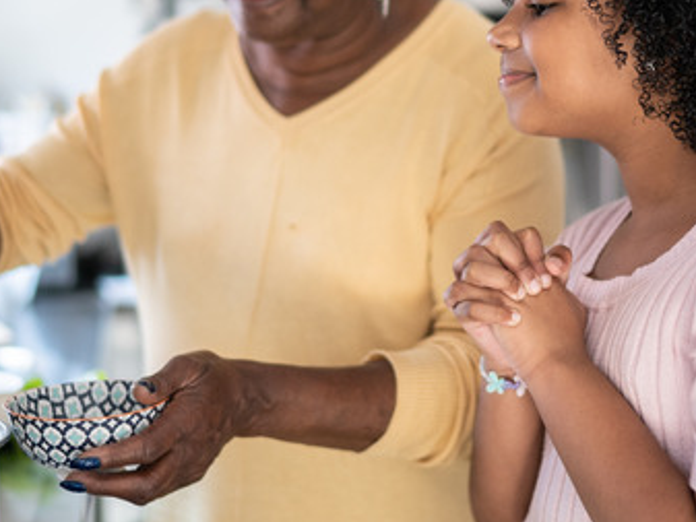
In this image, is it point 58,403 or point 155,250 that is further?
point 155,250

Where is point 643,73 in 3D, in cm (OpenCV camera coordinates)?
(24, -15, 110)

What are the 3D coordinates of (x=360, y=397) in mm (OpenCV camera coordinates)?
(12, 132, 1333)

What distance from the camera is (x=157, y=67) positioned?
1.68 m

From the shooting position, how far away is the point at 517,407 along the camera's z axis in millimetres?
1233

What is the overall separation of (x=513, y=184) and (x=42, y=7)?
287 centimetres

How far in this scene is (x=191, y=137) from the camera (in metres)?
1.62

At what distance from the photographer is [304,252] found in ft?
4.98

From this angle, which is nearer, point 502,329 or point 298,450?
point 502,329

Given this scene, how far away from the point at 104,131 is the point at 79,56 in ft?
8.11

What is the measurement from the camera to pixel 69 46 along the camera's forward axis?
4061 millimetres

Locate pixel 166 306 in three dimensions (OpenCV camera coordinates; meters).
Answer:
(-0.22, 0.05, 1.61)

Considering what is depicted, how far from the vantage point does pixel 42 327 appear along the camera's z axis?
3210mm

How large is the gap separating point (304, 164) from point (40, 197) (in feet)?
1.25

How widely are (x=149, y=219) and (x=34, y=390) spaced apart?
53 cm

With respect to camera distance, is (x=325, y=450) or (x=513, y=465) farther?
(x=325, y=450)

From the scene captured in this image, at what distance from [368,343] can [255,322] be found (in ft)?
0.43

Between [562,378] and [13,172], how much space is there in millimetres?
884

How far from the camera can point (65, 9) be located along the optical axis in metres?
4.05

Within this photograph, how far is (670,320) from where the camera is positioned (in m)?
1.08

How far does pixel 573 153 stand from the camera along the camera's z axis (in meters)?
3.15
